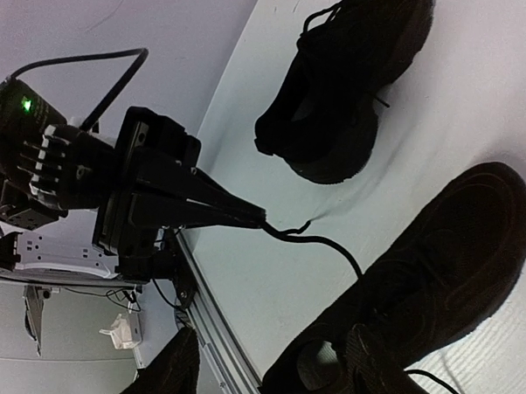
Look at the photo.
How far must you still advance to be level with the shoe at 319,123? (Unit: m) approximately 0.201 m
Quick one: lateral offset from the jaws to the shoe at 319,123? (Unit: m) right 0.040 m
